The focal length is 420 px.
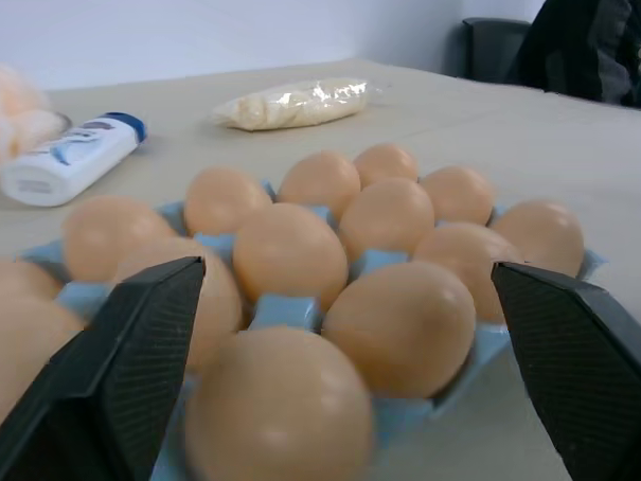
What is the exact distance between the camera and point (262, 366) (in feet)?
0.30

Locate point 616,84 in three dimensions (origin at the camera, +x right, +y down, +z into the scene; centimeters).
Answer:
(64.4, -34.1, 90.4)

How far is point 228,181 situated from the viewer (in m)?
0.19

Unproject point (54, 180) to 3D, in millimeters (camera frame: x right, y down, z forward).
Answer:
(-161, -36, 251)

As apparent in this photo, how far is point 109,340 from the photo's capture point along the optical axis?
0.06 meters

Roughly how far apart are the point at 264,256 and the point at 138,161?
0.820 feet

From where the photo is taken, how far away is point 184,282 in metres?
0.09

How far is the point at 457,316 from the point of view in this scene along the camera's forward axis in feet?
0.37

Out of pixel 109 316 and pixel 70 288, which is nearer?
pixel 109 316

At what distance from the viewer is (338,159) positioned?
0.687 feet

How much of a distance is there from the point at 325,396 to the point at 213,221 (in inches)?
4.39

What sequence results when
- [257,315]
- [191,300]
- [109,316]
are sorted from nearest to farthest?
[109,316]
[191,300]
[257,315]

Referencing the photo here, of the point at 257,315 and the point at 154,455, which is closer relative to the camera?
the point at 154,455

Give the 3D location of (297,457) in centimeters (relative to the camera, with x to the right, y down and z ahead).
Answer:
(-0.5, 4.3, 8.1)

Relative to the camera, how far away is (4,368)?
0.09 metres

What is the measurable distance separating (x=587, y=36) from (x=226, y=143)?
0.91 m

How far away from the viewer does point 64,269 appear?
15.5 centimetres

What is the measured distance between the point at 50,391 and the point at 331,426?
0.05 m

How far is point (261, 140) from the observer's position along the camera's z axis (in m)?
0.41

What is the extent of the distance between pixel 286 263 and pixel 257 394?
0.196 feet

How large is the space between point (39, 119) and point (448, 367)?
343 mm

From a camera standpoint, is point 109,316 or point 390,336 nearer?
point 109,316

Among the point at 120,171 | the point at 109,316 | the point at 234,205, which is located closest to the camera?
the point at 109,316
